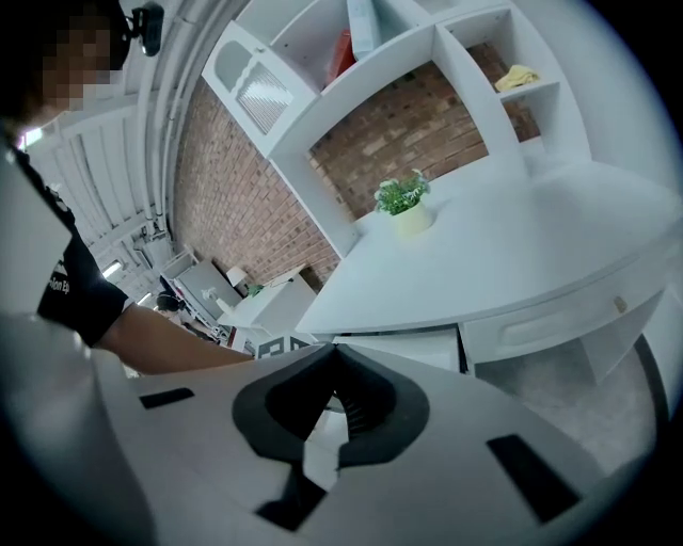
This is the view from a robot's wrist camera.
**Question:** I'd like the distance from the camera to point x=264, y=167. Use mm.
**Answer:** 899 mm

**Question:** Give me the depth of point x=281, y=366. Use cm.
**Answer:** 7.0 cm

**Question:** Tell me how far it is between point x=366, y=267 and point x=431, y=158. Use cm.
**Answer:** 57.2 cm

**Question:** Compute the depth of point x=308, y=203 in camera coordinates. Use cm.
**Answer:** 61.3 cm

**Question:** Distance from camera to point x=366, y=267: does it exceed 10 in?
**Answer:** Yep

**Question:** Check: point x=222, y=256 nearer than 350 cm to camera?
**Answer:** Yep

